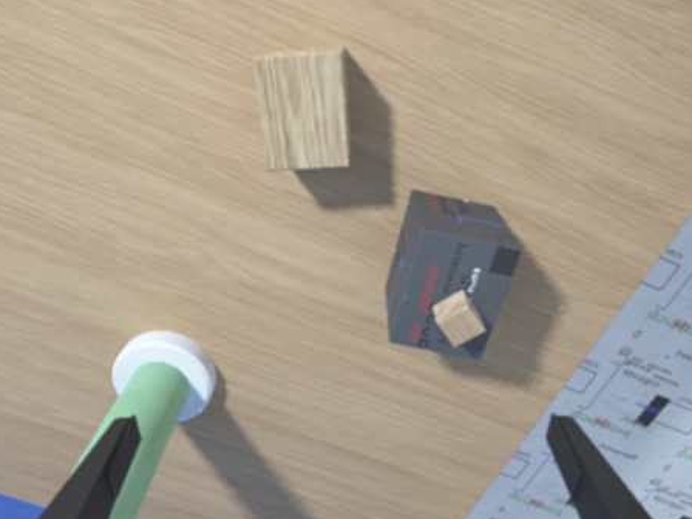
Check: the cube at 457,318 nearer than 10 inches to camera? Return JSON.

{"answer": false}

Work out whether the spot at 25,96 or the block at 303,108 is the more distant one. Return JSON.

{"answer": "spot at 25,96"}

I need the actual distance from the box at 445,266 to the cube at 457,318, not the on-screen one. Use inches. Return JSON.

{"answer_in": 1.4}

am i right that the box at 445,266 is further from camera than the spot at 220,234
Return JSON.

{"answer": false}

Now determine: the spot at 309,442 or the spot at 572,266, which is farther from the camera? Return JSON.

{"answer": "spot at 309,442"}

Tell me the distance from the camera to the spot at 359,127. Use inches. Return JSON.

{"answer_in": 16.1}

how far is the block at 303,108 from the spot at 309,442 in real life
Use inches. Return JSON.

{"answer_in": 13.1}

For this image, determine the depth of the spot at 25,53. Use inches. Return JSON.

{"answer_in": 15.5}

